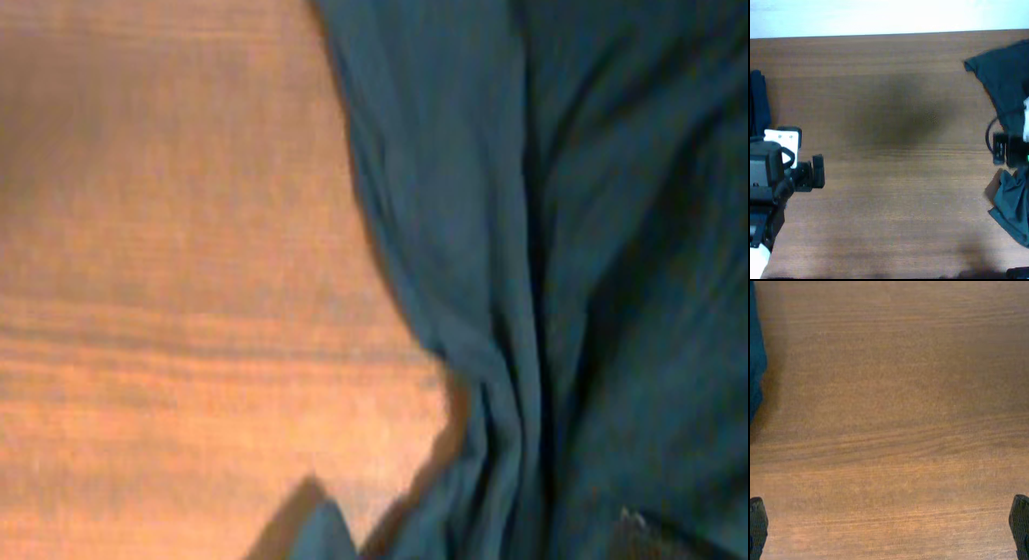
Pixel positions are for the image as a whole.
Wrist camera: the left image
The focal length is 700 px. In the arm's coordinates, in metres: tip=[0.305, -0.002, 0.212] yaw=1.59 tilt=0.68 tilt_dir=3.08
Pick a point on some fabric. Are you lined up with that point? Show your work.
Fabric: at (671, 223)
Going straight down, the gripper lands at: (243, 490)
Gap right in the image: about 0.200 m
Gap up in the image: about 0.123 m
Image right, in the arm's axes = (cos(yaw), sin(yaw)) = (cos(1.59), sin(1.59)) = (-0.019, 1.000)
Image up, in the arm's axes = (-sin(yaw), cos(yaw)) = (-1.000, -0.019)
Move = gap right * image right + gap up * image up = 0.200 * (-0.019, 1.000) + 0.123 * (-1.000, -0.019) = (-0.127, 0.198) m
Goal = tip + move = (0.305, -0.002) + (-0.127, 0.198) = (0.178, 0.196) m
Distance to move = sqrt((-0.127)^2 + 0.198^2) = 0.235 m
Lined up (within 0.02 m)? 0.235 >= 0.02, so no
